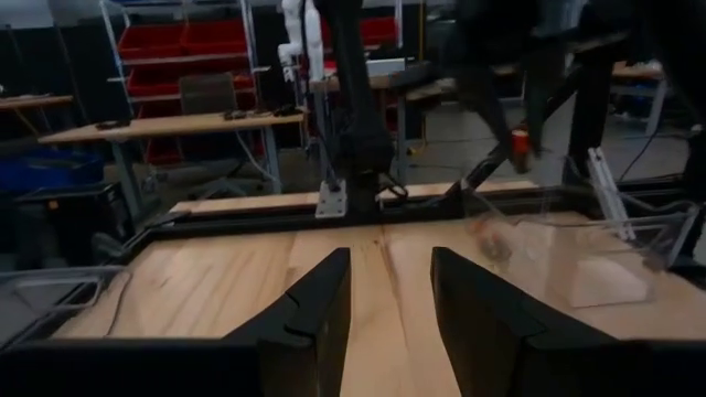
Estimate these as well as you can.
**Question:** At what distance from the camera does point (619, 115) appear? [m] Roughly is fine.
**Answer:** Its depth is about 4.44 m.

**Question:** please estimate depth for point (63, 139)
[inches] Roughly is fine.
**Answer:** 106 in.

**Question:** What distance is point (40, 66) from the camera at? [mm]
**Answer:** I'd estimate 3476 mm.

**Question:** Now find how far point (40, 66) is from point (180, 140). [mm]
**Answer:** Somewhere around 1742 mm.

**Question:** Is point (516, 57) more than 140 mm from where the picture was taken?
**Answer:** yes

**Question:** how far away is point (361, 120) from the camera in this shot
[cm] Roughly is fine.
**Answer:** Depth: 55 cm.

